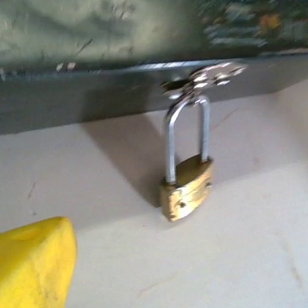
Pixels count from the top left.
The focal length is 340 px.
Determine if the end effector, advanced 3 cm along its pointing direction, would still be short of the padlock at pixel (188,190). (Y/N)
Y
